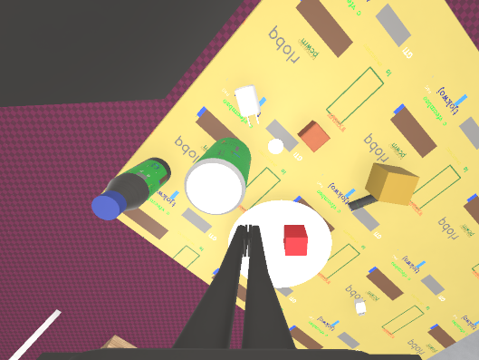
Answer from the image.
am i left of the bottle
Nope.
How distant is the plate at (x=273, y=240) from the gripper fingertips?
Something like 24.5 cm.
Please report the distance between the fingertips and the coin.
Distance is 19.7 cm.
